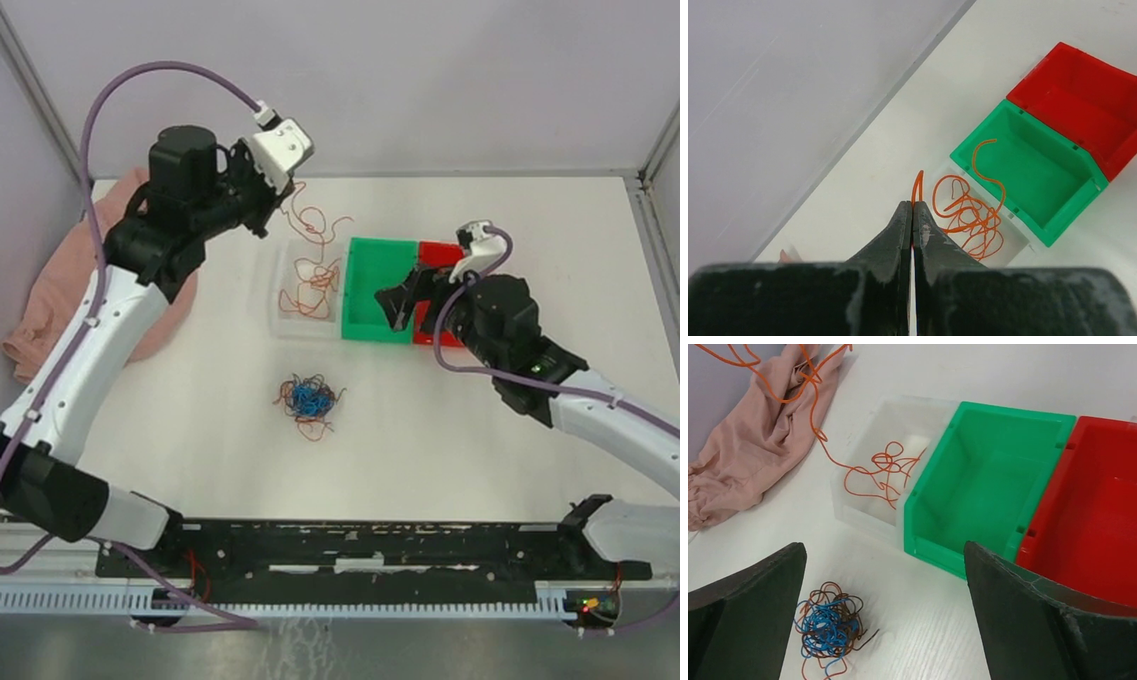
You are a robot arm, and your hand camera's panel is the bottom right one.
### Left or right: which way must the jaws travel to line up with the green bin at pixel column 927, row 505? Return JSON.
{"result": "right"}

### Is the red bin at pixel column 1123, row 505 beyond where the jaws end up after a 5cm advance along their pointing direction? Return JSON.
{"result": true}

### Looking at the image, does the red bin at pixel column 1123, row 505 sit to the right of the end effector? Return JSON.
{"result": true}

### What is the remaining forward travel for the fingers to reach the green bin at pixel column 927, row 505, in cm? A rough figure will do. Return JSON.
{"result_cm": 14}

